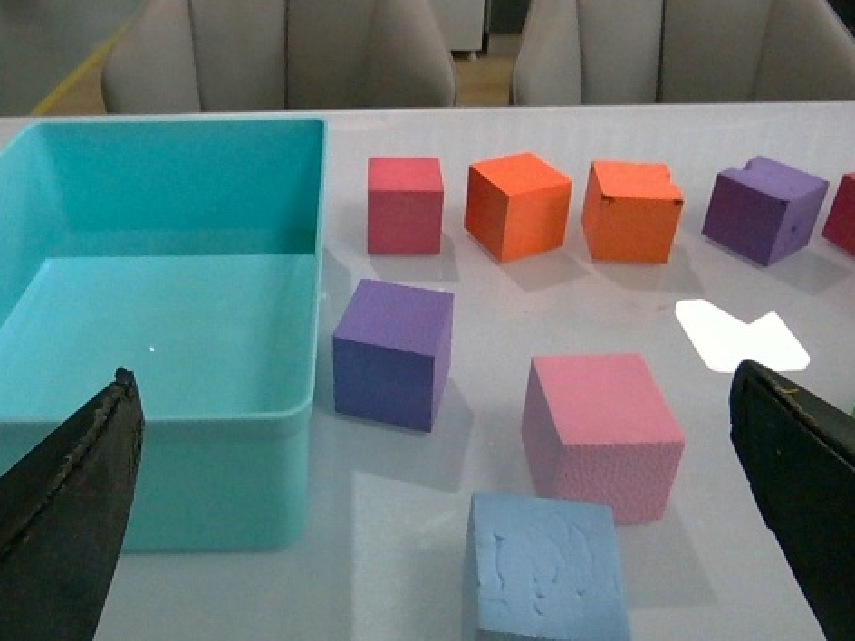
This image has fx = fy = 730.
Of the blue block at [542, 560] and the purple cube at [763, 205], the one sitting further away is the purple cube.
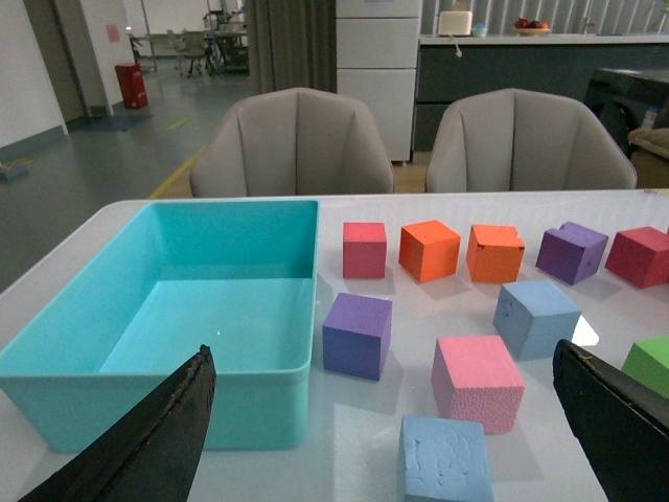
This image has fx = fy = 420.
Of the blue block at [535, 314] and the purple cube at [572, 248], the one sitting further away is the purple cube.
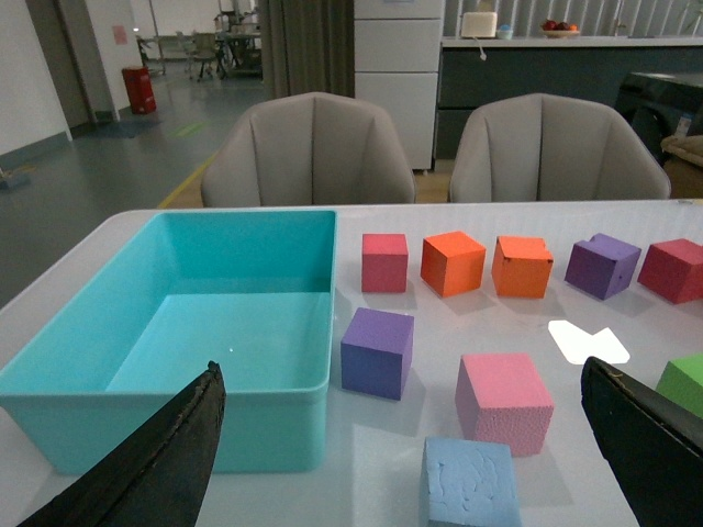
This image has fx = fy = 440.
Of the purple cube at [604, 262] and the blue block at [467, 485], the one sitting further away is the purple cube.
